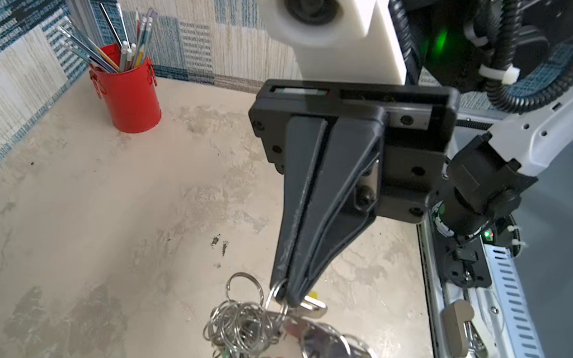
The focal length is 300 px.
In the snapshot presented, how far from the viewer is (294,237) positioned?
13.4 cm

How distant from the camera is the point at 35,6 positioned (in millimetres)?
569

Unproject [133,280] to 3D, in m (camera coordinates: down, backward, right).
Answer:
(0.129, -0.391, -0.210)

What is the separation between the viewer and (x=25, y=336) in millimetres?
332

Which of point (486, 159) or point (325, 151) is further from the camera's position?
point (486, 159)

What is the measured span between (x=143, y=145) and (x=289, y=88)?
46.0 cm

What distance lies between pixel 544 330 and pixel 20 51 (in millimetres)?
940

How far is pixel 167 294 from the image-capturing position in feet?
1.262

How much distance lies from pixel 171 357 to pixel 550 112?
0.500 m

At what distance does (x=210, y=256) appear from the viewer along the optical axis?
0.426 meters

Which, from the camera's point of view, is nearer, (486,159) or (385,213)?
(385,213)

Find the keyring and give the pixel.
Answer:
(245,324)

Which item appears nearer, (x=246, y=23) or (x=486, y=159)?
(x=486, y=159)

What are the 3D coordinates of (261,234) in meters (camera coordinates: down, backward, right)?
(0.081, -0.459, -0.040)

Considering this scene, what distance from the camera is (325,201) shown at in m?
0.134

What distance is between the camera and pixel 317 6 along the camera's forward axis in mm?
109

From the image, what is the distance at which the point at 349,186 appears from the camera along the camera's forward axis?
5.39 inches

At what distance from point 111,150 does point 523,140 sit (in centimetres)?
60.9
